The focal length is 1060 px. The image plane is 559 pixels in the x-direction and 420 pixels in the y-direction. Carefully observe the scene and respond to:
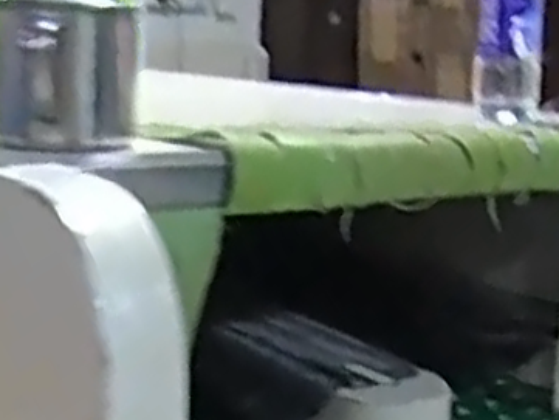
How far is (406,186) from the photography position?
76.2cm

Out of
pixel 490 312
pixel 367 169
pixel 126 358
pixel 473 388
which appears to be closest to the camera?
pixel 126 358

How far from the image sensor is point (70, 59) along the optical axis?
0.630 m

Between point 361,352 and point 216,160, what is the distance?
1.105 ft

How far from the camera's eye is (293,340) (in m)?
0.973

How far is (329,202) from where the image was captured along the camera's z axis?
0.717m

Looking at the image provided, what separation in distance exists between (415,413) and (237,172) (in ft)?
0.931

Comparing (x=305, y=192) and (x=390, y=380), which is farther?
(x=390, y=380)

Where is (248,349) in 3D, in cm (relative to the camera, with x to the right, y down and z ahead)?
(-2.7, 12.6, 96.5)

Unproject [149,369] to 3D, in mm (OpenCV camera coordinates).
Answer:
(-58, 71, 483)

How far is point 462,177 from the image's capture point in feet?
2.568

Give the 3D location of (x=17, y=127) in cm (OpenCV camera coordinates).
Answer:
(-15.7, -5.0, 65.6)

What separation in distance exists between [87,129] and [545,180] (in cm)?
38.5

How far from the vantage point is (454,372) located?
100.6 cm

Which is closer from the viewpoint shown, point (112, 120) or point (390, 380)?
point (112, 120)

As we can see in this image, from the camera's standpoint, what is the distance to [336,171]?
0.712 meters

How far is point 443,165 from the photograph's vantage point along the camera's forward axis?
2.529 ft

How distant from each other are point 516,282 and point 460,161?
0.643 metres

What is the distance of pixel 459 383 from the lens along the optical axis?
39.40 inches

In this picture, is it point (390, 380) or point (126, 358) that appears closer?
point (126, 358)

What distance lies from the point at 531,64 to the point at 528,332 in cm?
27.2

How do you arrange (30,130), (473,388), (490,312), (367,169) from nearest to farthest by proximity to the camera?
(30,130)
(367,169)
(473,388)
(490,312)

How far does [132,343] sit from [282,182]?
229mm
